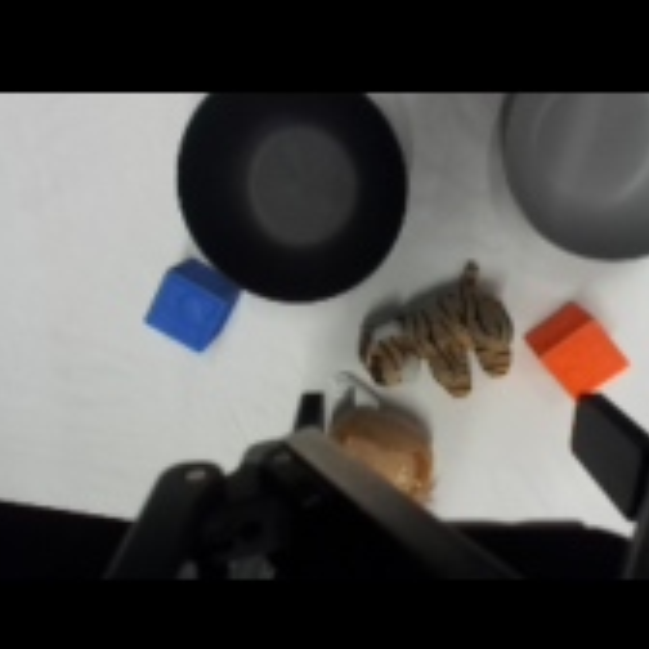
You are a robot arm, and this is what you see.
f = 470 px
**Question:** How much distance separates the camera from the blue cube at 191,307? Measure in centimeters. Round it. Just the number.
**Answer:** 41

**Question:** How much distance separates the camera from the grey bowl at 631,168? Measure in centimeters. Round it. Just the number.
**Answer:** 38

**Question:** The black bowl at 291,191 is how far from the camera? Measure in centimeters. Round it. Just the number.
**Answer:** 42

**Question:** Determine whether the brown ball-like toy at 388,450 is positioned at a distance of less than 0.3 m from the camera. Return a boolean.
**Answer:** false

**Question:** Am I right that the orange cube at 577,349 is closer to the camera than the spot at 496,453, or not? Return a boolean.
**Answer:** true

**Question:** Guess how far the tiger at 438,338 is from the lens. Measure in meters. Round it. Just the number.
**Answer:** 0.38

